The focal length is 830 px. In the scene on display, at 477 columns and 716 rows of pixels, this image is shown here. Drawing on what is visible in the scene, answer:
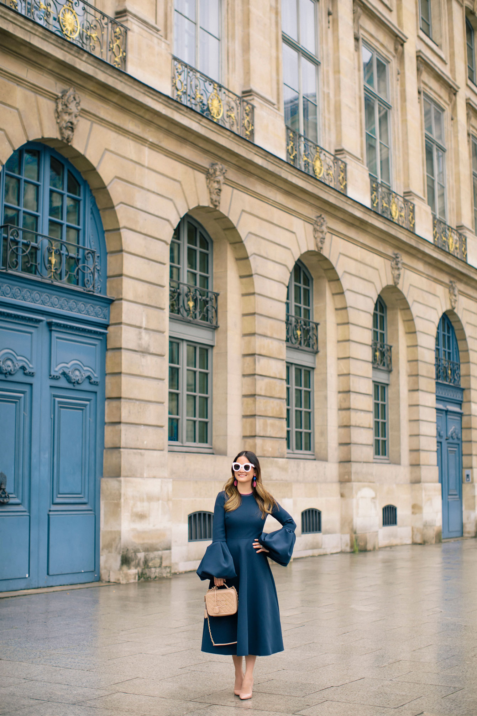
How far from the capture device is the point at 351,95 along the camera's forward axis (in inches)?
786

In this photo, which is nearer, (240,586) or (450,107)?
(240,586)

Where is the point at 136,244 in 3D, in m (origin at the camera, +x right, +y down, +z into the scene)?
(-1.61, -1.78, 13.08)

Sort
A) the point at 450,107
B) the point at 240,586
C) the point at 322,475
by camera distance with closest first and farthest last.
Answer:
the point at 240,586
the point at 322,475
the point at 450,107

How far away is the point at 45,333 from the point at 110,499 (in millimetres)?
2641

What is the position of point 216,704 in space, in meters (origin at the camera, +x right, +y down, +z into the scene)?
(-0.15, 2.34, 5.62)

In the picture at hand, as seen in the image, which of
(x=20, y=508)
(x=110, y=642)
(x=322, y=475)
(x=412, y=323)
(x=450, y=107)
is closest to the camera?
(x=110, y=642)

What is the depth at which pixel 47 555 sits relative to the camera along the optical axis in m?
11.5

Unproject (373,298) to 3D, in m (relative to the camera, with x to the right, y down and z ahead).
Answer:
(3.25, -1.43, 20.08)

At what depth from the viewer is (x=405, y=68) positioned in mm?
23047

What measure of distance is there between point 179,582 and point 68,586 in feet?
5.51

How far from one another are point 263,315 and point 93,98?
5467 mm

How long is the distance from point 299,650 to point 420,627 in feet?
5.79

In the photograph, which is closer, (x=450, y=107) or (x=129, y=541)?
(x=129, y=541)

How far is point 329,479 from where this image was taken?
18.2 meters

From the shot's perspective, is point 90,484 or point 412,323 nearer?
point 90,484

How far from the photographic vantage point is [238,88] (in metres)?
16.3

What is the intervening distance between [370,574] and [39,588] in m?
5.51

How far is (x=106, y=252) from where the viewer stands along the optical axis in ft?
42.6

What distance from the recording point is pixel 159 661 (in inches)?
271

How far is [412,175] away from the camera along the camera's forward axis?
22750mm

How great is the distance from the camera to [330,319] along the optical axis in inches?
741

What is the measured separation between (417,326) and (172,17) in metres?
11.1
